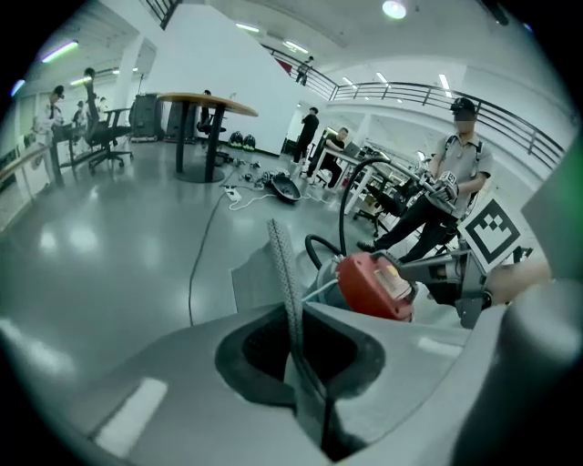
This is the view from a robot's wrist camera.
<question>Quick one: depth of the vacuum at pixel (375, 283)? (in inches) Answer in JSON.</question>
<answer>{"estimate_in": 9.1}</answer>
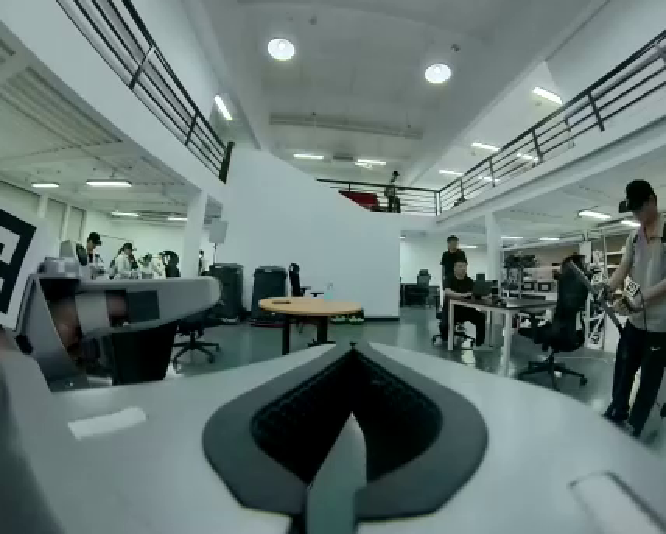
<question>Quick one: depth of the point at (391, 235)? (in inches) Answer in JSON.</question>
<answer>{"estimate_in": 190.6}</answer>
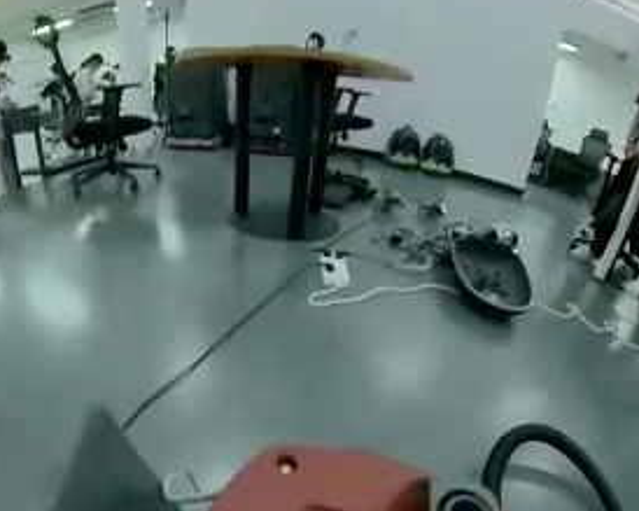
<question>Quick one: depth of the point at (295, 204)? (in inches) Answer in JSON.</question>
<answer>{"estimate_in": 59.1}</answer>
